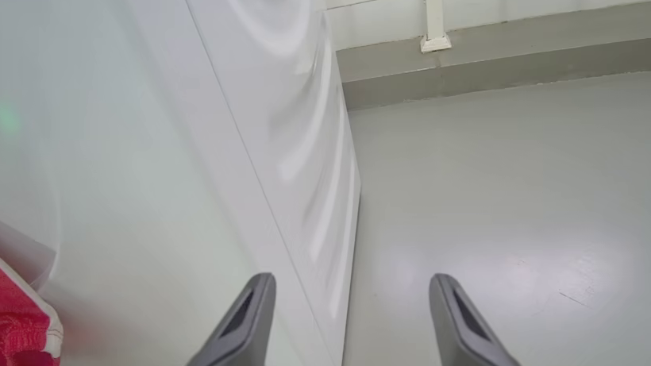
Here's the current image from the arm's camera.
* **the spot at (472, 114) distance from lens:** 864 millimeters
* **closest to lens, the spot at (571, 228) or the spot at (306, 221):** The spot at (306, 221)
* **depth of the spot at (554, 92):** 866 millimeters
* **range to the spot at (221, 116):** 231 millimeters
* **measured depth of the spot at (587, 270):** 484 millimeters
